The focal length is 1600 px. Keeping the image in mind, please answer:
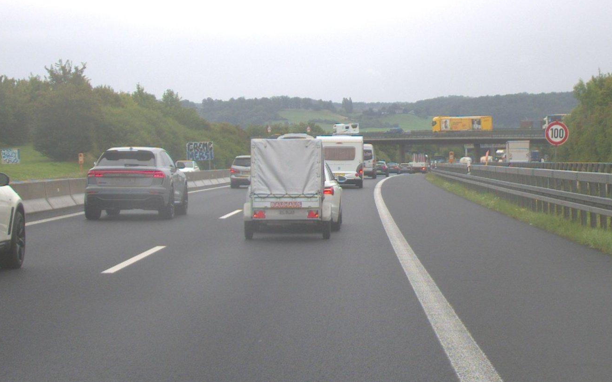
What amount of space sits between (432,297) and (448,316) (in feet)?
5.88

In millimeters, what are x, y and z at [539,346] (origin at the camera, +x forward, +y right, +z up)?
(12892, 1889, -1247)

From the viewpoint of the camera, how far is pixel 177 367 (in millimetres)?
11345

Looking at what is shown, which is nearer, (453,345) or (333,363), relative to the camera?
(333,363)

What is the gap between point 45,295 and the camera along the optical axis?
1715 cm

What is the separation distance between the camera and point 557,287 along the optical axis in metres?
18.2

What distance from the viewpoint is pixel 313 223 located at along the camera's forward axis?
28.5m

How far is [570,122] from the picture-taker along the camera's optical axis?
1978 inches

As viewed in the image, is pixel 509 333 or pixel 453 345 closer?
pixel 453 345

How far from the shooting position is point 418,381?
1069 centimetres

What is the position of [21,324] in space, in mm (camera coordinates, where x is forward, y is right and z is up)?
(14442, -2558, -1198)

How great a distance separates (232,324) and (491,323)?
2.34 m

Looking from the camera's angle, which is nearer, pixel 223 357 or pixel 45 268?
pixel 223 357

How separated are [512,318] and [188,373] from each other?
175 inches

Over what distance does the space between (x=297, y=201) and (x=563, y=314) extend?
1238cm

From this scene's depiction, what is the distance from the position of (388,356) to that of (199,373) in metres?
1.61

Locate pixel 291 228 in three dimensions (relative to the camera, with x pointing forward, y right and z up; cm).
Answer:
(2742, -24, -63)

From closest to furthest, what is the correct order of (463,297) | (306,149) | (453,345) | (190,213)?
(453,345), (463,297), (306,149), (190,213)

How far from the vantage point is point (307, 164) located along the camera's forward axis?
90.5 ft

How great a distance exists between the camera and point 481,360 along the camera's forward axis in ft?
38.8

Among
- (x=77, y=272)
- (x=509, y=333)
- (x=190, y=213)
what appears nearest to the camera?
(x=509, y=333)

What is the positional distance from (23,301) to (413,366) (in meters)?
6.31

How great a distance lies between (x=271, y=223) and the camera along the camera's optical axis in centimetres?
2828
